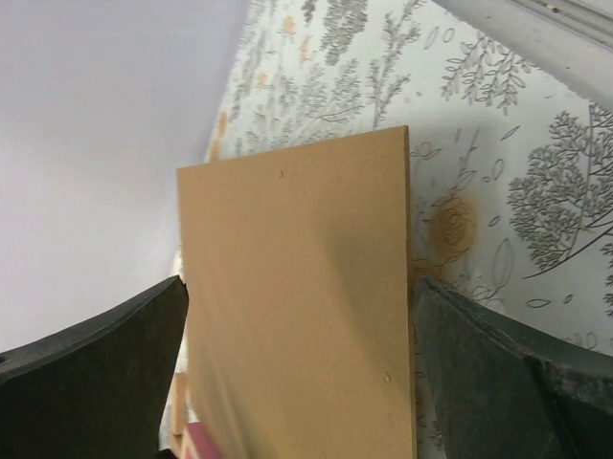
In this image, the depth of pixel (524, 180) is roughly 16 cm.
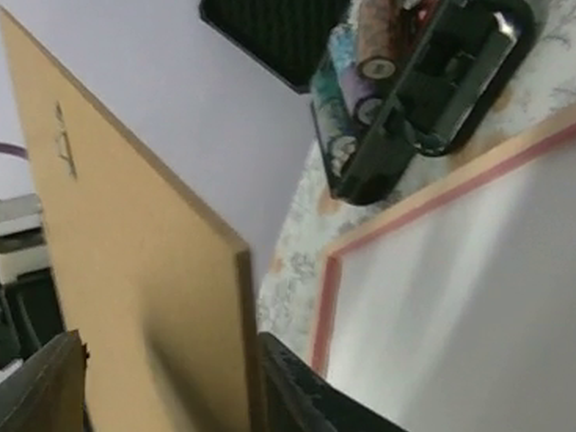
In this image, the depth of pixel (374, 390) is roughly 59 cm.
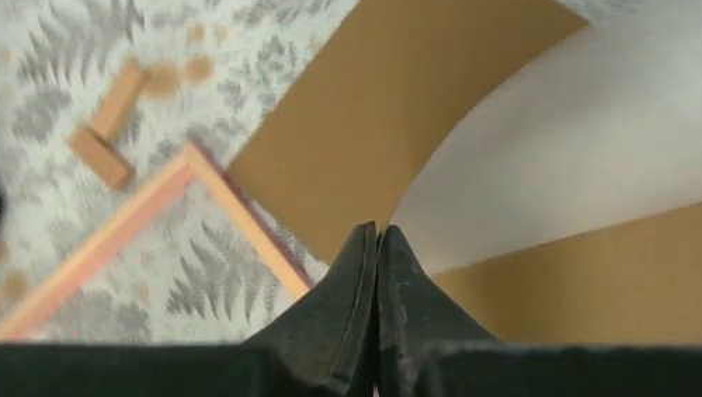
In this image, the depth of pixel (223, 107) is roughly 58 cm.
